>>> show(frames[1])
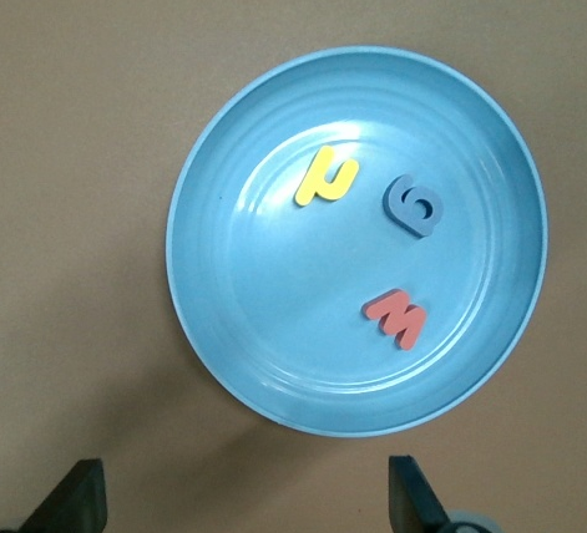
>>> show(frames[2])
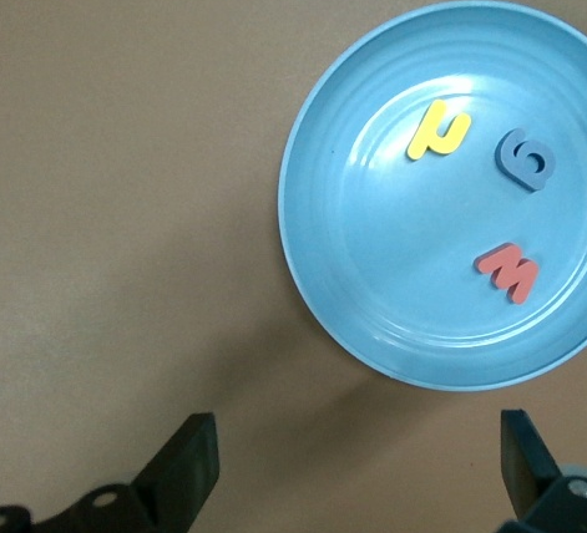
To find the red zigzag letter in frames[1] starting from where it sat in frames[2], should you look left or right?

left

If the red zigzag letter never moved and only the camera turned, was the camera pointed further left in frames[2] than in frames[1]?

yes

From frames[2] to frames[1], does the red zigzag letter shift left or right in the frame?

left

